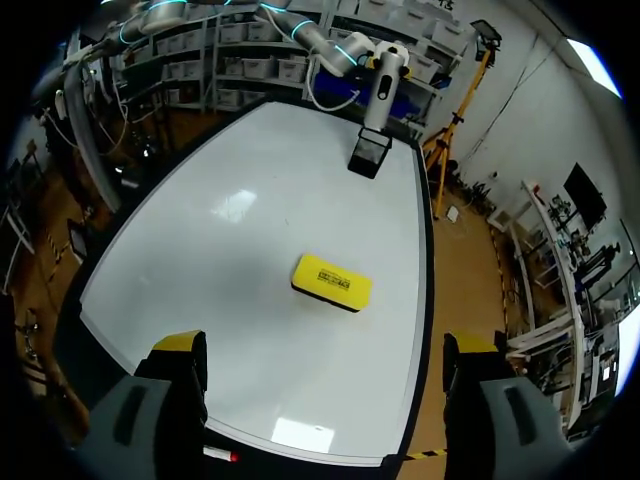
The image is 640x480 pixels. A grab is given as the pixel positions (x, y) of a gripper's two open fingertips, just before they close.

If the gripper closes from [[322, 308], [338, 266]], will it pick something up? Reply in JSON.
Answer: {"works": true}

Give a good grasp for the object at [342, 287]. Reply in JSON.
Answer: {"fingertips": [[322, 313], [334, 261]]}

